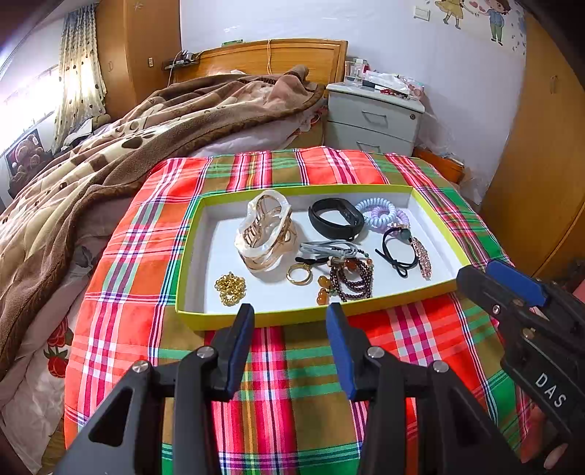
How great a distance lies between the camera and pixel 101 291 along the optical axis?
0.616 feet

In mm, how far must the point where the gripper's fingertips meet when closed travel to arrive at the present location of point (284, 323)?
46

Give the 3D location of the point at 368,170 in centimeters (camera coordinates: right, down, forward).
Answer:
(13.2, -13.7, 34.7)

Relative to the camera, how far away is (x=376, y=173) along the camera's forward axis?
341 millimetres

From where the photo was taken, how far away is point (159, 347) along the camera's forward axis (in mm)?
159

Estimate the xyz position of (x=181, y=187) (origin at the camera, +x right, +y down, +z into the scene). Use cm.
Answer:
(-16.7, -9.8, 31.1)

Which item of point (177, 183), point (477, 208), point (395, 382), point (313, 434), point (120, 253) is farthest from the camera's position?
point (477, 208)

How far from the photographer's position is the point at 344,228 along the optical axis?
0.230m

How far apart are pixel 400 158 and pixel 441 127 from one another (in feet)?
2.747

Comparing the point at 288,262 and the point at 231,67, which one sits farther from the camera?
the point at 231,67

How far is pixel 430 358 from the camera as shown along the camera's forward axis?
0.156 m

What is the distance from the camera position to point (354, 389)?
6.5 cm

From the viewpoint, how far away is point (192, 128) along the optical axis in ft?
1.601

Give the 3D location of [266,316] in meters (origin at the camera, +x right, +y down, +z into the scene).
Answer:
(-0.017, 0.047, 0.157)

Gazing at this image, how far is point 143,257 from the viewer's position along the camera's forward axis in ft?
0.741

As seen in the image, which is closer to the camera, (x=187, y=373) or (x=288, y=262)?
(x=187, y=373)

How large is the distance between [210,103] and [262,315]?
106.2cm

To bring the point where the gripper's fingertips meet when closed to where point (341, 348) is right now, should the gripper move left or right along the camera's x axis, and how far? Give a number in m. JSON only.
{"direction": "right", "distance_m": 0.022}

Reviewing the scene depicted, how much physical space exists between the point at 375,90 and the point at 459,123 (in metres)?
0.616

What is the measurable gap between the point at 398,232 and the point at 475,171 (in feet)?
4.362

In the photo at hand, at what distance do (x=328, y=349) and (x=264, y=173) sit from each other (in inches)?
10.42

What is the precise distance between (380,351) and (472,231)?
1.040 ft

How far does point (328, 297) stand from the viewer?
0.641 feet

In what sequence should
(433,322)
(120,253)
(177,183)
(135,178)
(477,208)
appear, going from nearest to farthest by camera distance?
(433,322), (120,253), (177,183), (135,178), (477,208)

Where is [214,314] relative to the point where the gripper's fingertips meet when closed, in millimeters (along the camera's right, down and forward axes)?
(-53, 10, 18)

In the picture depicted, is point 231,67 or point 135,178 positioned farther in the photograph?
point 231,67

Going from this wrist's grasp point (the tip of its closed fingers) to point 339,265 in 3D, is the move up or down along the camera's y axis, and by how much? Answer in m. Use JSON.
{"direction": "up", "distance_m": 0.022}
